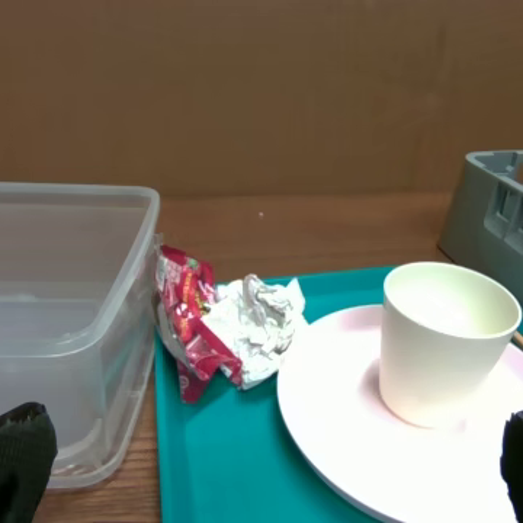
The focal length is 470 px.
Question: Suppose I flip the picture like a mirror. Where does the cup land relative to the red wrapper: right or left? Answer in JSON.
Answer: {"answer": "left"}

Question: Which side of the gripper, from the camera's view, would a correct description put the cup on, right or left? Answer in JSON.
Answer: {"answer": "right"}

